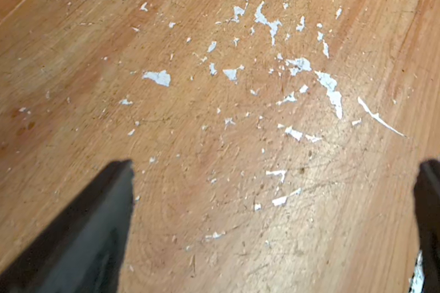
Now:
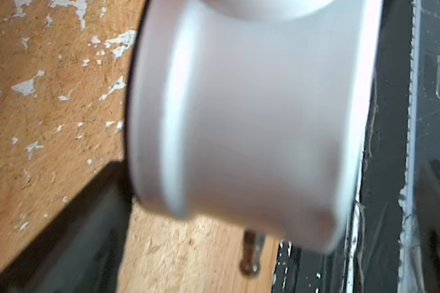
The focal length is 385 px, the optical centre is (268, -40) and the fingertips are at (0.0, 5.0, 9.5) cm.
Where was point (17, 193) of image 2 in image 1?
[213, 152]
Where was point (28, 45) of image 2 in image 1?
[237, 43]
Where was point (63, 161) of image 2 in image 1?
[245, 141]
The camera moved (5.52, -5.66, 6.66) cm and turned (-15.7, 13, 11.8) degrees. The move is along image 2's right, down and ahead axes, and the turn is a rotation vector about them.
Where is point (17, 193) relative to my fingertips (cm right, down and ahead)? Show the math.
Same point in image 1: (213, 152)
Lens distortion: small
With the camera's turn undone = (213, 152) rotated by (15.7, -13, -11.8) degrees = (158, 55)
Parallax in x = 158 − 17 = 141 px
Pixels from centre = 158 − 268 = -110 px
Depth = (focal length × move right − pixels from centre × move ahead) ÷ parallax = (385 × 5.52 − (-110) × 6.66) ÷ 141 = (2125.2 − (-732.6)) ÷ 141 = 2857.8 ÷ 141 = 20.3 cm
Right of the camera ≈ -13.3 cm
Down from the camera ≈ 11.6 cm
From the fingertips = (right, down, depth) − fingertips = (-13.3, 11.6, 20.3) − (0.0, 5.0, 9.5) = (-13.3, 6.6, 10.8) cm
Between the fingers? no
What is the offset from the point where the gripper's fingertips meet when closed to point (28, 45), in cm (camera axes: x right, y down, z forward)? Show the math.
Same point in image 1: (237, 43)
Lens distortion: small
With the camera's turn undone = (237, 43) rotated by (15.7, -13, -11.8) degrees = (155, -48)
Parallax in x = 155 − 28 = 127 px
Pixels from centre = 155 − 268 = -113 px
Depth = (focal length × move right − pixels from centre × move ahead) ÷ parallax = (385 × 5.52 − (-113) × 6.66) ÷ 127 = (2125.2 − (-752.58)) ÷ 127 = 2877.78 ÷ 127 = 22.7 cm
Right of the camera ≈ -14.3 cm
Down from the camera ≈ 4.7 cm
From the fingertips = (right, down, depth) − fingertips = (-14.3, 4.7, 22.7) − (0.0, 5.0, 9.5) = (-14.3, -0.3, 13.2) cm
Between the fingers? no
